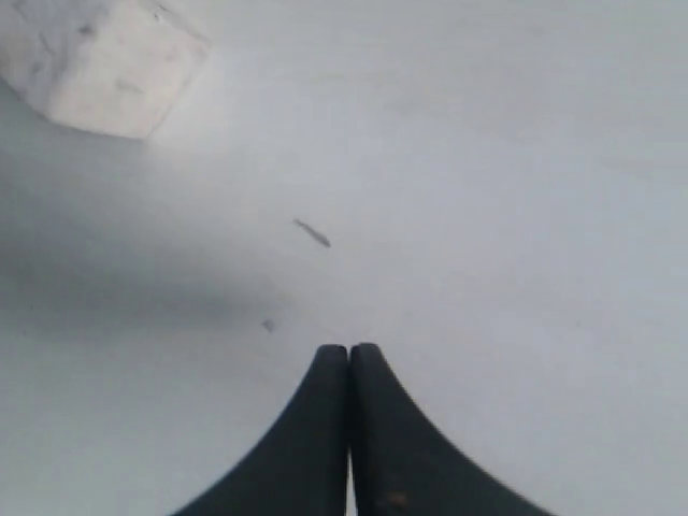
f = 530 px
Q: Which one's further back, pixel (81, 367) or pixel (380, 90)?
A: Pixel (81, 367).
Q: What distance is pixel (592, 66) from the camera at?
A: 13.1 centimeters.
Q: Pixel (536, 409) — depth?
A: 13.9 centimeters.
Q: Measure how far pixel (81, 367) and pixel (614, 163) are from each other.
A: 18.2 centimeters.
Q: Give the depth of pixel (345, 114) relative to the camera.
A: 15.3 centimeters.
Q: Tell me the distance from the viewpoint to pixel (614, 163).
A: 13.1 centimeters.
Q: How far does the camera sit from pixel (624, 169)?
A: 13.0 centimeters.
